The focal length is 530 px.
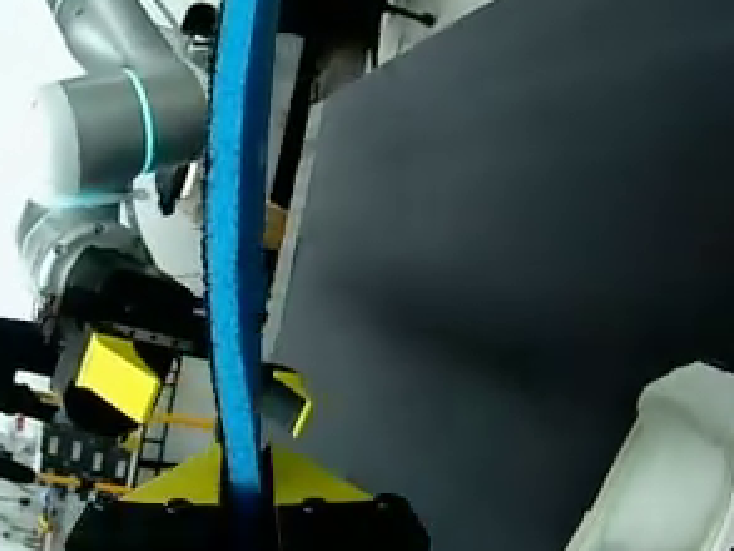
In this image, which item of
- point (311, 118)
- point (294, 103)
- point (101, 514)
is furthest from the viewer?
point (294, 103)

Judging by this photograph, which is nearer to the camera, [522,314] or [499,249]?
[522,314]

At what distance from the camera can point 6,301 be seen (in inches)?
100.43

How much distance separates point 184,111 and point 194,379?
297.1 cm

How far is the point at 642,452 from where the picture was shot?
0.771 feet

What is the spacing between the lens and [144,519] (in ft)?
0.254

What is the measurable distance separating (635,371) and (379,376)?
1.114 feet

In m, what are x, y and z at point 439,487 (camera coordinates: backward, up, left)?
(-0.477, -0.200, -0.076)

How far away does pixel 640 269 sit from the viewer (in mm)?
343

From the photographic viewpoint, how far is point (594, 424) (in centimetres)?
35.0

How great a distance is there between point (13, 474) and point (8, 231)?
4.604 ft

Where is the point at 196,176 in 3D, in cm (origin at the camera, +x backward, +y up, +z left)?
(-244.5, 48.2, 81.9)

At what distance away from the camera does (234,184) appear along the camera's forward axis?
78mm

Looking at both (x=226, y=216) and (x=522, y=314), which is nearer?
(x=226, y=216)

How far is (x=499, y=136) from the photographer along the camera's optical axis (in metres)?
0.508

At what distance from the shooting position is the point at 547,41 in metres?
0.455

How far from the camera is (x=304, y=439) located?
0.753 meters

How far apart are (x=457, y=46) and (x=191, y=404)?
3.007 m

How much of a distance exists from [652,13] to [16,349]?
2.237 metres

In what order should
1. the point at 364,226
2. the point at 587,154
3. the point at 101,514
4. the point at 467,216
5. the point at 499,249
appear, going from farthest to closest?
the point at 364,226 > the point at 467,216 > the point at 499,249 > the point at 587,154 > the point at 101,514

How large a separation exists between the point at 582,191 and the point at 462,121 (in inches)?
8.08

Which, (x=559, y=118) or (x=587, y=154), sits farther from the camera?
(x=559, y=118)

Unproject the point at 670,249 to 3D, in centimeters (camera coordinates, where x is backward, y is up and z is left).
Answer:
(-32.2, 1.4, -21.1)
